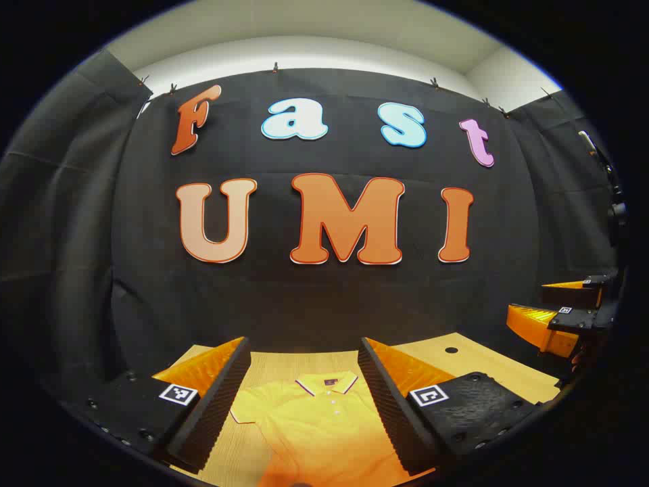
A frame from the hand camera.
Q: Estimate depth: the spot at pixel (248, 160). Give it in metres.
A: 0.679
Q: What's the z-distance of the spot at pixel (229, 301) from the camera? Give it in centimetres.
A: 67.3
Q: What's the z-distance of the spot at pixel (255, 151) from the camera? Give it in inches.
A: 26.9
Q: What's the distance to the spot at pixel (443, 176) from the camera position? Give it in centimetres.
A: 74.6
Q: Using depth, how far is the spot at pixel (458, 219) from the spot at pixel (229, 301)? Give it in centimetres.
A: 93.7
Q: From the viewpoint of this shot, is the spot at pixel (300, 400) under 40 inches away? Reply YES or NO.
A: YES.
